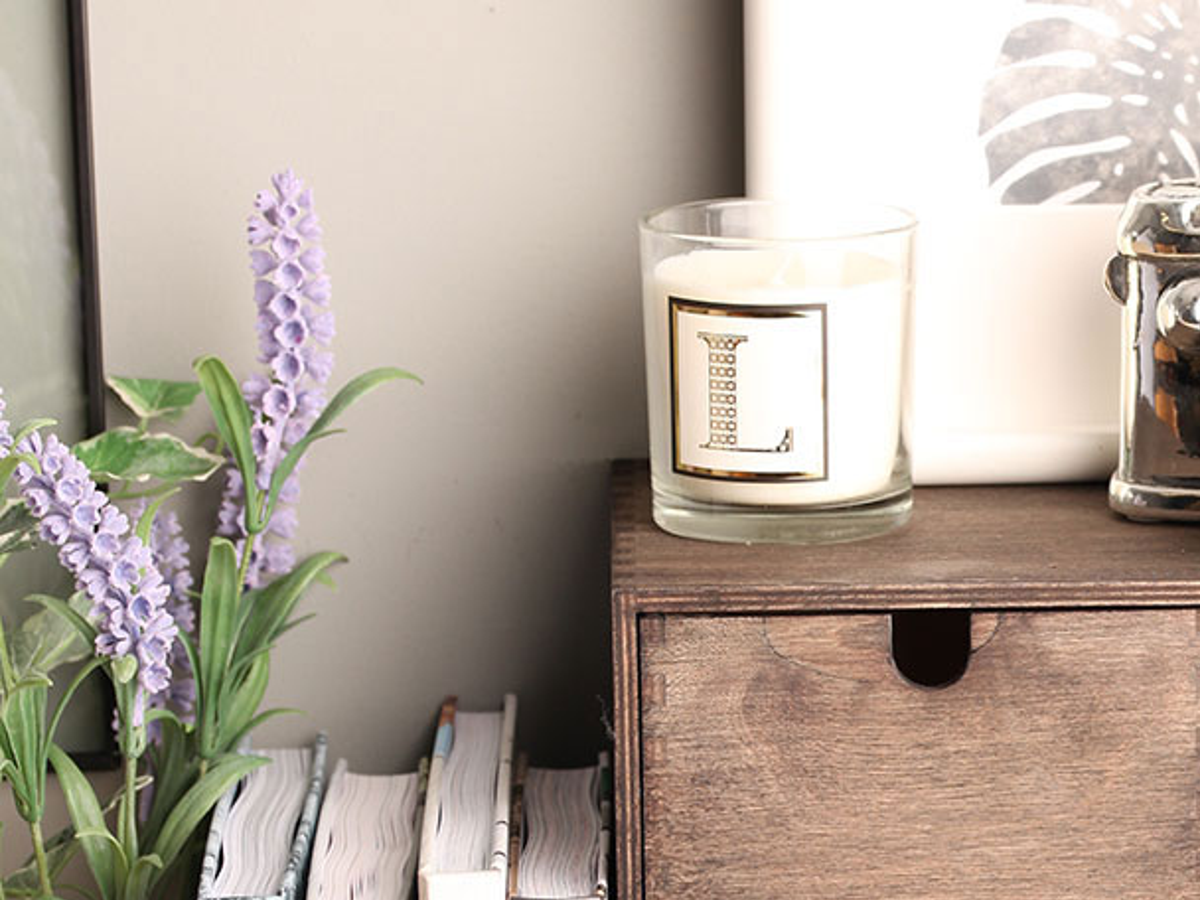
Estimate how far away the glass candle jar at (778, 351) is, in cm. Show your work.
Endpoints: (772, 201), (772, 542)
True size ~ 9.3 cm
Size in the image = 542 - 201 = 341 px
Focal length ~ 6530 px
Distance from the camera = focal length * true size / size in the image = 6530 * 9.3 / 341 = 178.1 cm
